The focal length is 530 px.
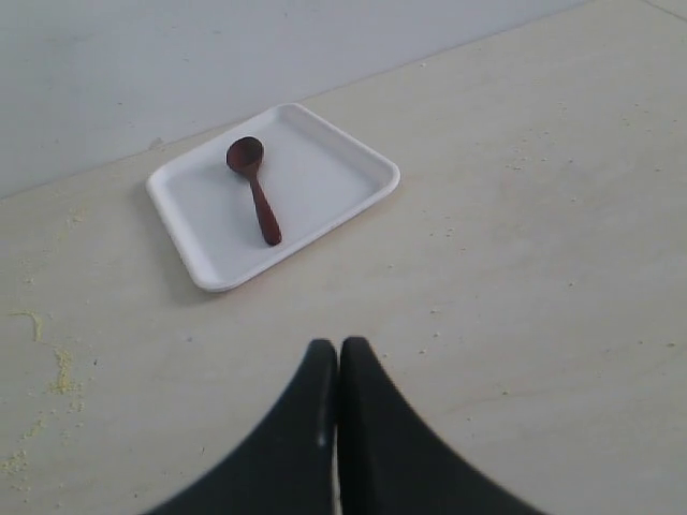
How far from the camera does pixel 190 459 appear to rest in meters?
0.313

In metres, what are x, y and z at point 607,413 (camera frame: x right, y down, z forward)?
(0.131, 0.088, 0.264)

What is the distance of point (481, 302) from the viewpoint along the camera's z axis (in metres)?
0.339

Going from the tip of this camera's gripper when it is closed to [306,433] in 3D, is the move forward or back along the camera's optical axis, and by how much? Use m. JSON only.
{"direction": "back", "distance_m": 0.042}

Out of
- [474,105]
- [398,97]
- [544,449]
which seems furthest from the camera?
[398,97]

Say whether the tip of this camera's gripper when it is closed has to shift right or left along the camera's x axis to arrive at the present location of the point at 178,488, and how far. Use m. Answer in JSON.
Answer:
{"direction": "left", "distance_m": 0.091}

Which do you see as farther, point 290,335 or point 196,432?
point 290,335

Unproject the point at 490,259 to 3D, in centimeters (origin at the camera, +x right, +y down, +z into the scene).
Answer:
(10.3, 1.7, 36.5)

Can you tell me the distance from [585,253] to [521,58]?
31.4 cm

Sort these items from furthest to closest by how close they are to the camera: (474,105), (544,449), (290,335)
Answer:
(474,105), (290,335), (544,449)

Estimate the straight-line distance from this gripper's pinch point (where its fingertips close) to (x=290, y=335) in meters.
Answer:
0.250

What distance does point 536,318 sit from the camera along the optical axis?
1.044 feet

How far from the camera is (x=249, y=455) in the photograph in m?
0.072

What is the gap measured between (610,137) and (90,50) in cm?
54.0

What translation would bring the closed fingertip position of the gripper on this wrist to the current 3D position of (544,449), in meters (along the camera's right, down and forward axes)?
(0.100, 0.072, 0.139)

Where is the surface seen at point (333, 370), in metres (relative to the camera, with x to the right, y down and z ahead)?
(-0.001, 0.025, 0.099)

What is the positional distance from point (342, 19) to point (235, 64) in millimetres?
136

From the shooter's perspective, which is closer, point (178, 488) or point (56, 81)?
point (178, 488)

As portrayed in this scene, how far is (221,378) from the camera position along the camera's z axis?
35.4 cm

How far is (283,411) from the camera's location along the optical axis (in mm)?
85

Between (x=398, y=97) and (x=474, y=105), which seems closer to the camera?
(x=474, y=105)

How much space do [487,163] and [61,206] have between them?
0.489 m

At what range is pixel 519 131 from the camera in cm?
47.3

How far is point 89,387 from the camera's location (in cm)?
38.3

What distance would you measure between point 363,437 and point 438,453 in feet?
0.036

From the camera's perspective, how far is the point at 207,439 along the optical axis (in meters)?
0.321

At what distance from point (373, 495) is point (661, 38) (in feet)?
1.977
